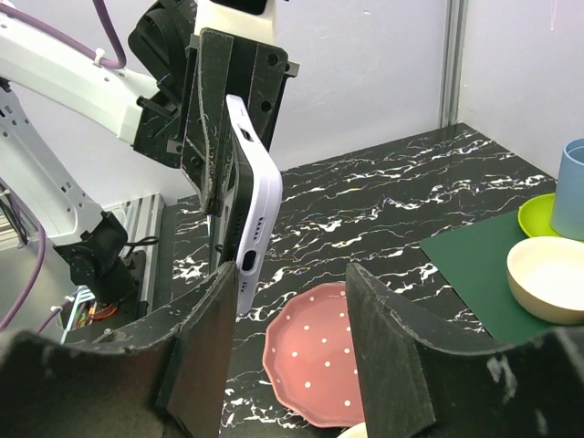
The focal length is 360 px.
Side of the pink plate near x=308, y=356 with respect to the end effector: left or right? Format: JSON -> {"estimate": "right"}
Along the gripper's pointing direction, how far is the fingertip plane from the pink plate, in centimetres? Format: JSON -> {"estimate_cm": 8}
